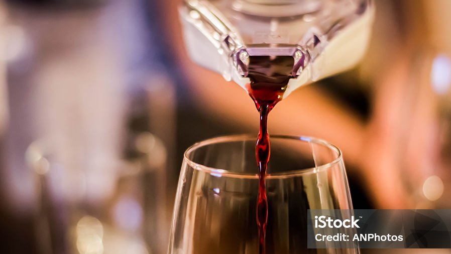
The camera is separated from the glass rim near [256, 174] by 34 cm.
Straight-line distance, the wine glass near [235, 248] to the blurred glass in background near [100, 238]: 22 cm.
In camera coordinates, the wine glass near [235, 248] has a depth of 35 cm.
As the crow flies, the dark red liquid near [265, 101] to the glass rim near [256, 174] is 7 cm.
